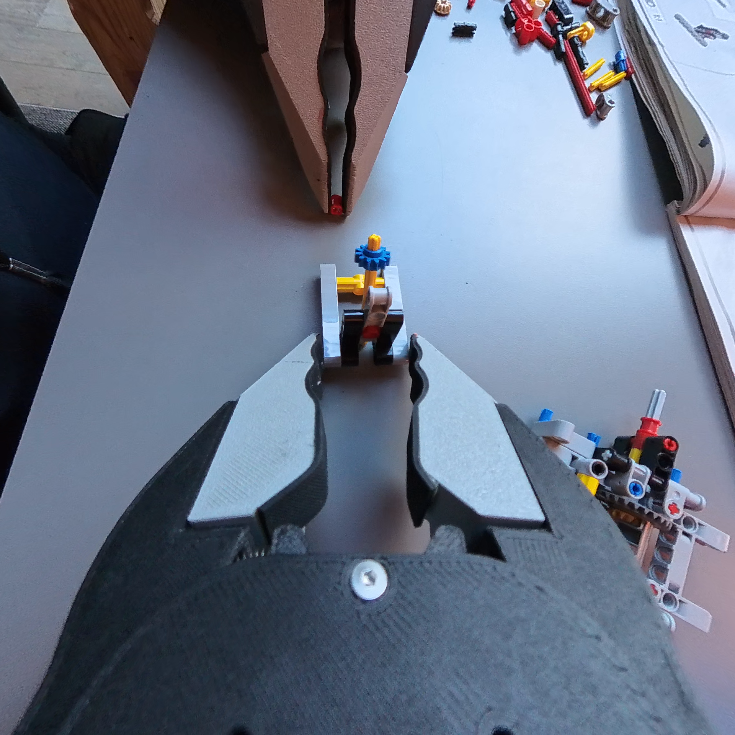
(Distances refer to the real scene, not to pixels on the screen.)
Input: For the log: distance between point <298, 8> and point <79, 163>?
Output: ~28.8 centimeters
Input: Can you tell how far point <558, 550> is from the camera?
Output: ~5.8 centimeters
Input: Depth of point <565, 156> from the viewer?
Output: ~20.0 centimeters
Input: I need to know: is point <79, 163> nearer the camera than point <562, 511> is?
Output: no
Input: What is the distance between the camera and point <298, 8>?
Output: ~12.2 centimeters
